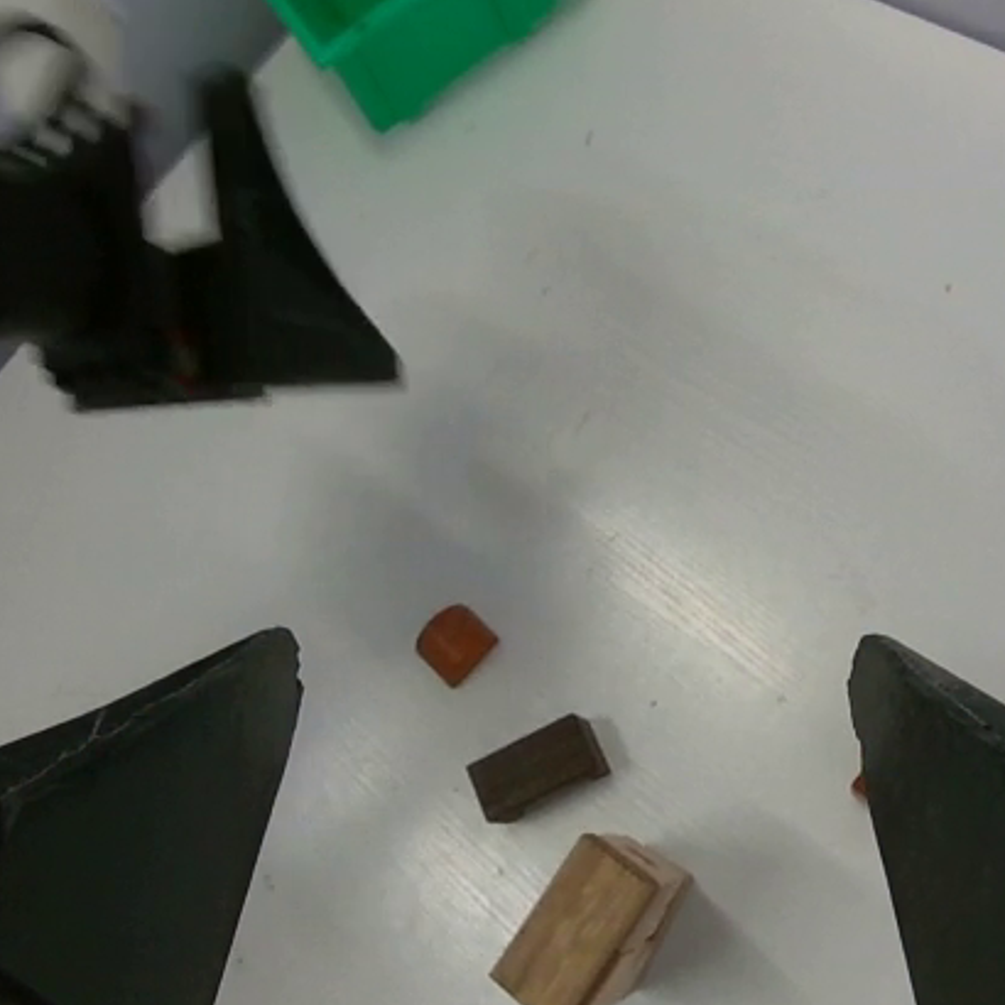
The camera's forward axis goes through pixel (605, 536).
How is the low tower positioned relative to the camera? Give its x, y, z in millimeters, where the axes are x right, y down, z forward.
(-5, 135, 330)
